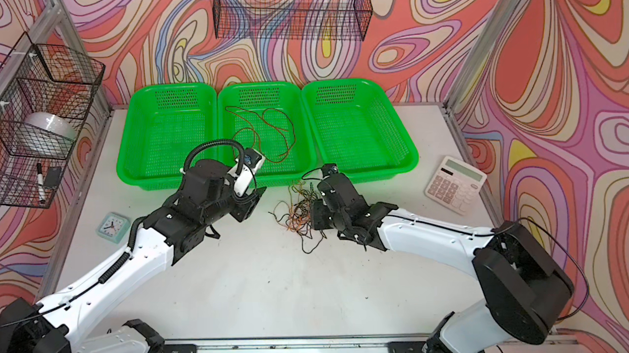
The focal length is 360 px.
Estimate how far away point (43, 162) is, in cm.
77.5
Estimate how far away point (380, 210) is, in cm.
66.7
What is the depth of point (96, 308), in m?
0.443
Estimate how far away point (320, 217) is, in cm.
81.6
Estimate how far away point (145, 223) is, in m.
0.564
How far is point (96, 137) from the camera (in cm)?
120.4
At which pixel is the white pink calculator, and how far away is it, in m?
(449, 186), 1.018 m
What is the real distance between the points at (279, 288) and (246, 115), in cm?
57.5
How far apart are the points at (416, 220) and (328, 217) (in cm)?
22.6
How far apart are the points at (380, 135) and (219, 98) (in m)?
0.522
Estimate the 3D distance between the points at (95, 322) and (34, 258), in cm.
54.8
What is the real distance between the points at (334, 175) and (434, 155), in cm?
51.3
